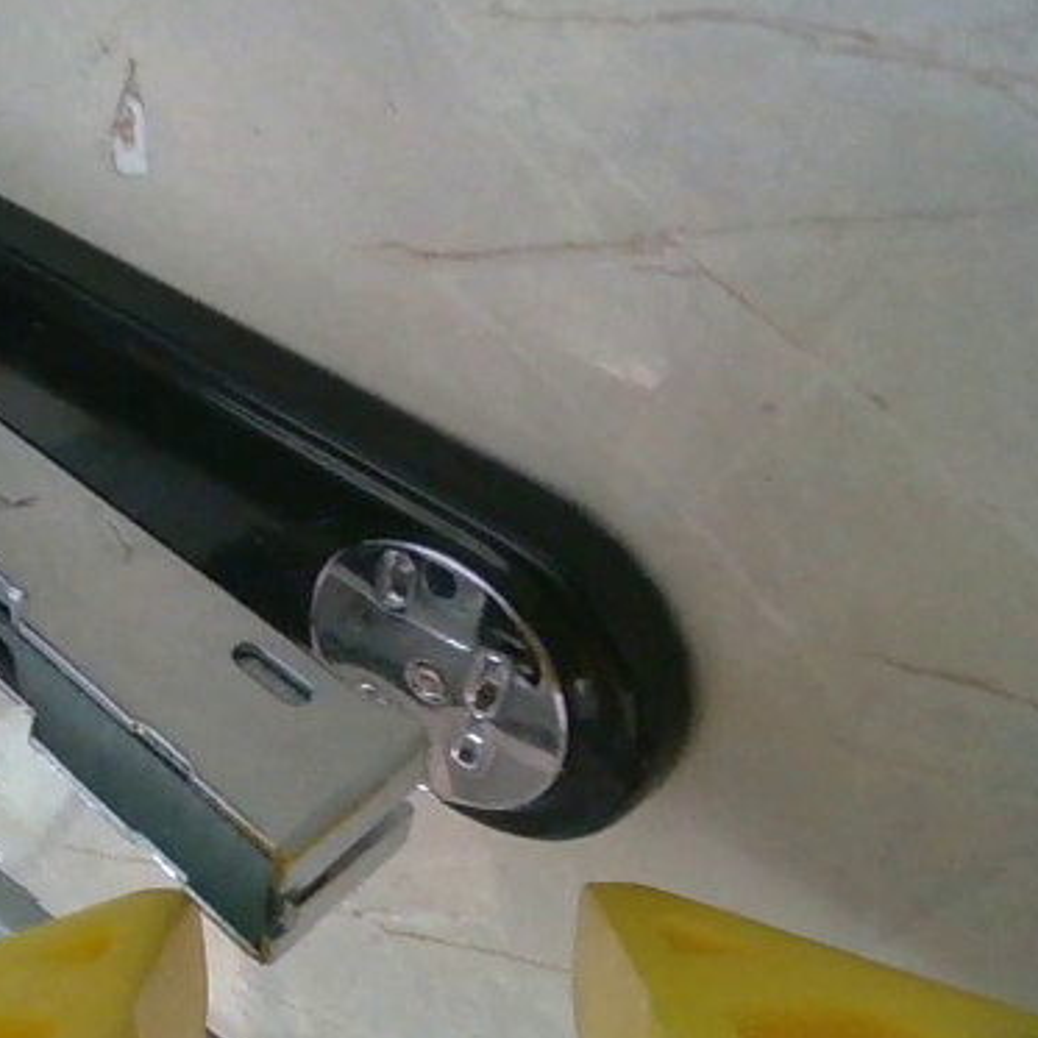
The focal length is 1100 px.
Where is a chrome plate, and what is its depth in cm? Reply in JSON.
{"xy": [404, 621], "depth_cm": 10.1}
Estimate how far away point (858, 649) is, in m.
0.082
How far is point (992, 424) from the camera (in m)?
0.069
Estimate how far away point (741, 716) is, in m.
0.092
